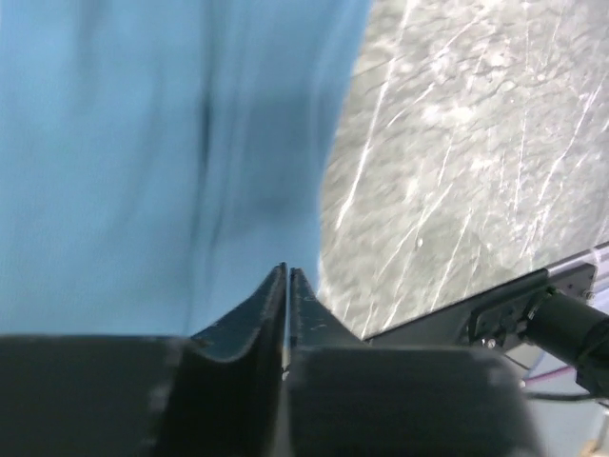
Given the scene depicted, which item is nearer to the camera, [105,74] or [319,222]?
[105,74]

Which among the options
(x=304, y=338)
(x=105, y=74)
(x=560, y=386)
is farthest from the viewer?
(x=560, y=386)

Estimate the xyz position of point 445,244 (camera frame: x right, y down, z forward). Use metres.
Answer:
(0.122, 0.011, 0.317)

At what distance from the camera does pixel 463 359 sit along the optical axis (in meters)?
0.033

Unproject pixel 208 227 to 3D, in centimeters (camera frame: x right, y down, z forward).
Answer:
(-5.5, -0.2, 21.9)

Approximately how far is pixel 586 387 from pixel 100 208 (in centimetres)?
42.5

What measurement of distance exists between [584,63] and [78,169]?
400 millimetres

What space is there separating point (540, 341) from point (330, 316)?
15.23 inches

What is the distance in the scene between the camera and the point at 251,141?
214mm

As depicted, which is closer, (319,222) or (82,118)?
(82,118)

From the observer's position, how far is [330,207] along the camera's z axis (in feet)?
0.827

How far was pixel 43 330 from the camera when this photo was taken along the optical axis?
0.644 ft

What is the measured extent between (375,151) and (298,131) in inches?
2.37

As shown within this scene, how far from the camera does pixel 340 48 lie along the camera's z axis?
0.718 ft

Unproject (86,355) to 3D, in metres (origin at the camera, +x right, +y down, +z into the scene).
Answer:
(-0.019, 0.011, 0.033)

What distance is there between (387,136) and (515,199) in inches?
6.51

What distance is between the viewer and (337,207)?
0.254 m

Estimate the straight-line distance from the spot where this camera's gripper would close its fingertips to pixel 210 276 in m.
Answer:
0.096

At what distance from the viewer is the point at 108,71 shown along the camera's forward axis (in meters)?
0.173

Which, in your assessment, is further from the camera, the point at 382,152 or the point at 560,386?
the point at 560,386

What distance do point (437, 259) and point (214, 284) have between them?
190mm

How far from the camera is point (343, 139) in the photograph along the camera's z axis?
0.240 metres

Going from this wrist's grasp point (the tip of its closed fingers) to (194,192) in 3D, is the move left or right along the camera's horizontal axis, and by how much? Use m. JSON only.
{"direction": "left", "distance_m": 0.055}

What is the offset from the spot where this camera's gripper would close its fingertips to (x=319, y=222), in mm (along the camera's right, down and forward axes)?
(17, -23, 103)

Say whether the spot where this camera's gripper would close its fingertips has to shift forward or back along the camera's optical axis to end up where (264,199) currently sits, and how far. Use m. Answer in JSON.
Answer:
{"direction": "forward", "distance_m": 0.079}

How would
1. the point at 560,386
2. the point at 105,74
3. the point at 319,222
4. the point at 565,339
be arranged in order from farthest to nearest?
the point at 560,386 > the point at 565,339 > the point at 319,222 > the point at 105,74

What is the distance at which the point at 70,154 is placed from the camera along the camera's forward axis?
17.6 centimetres
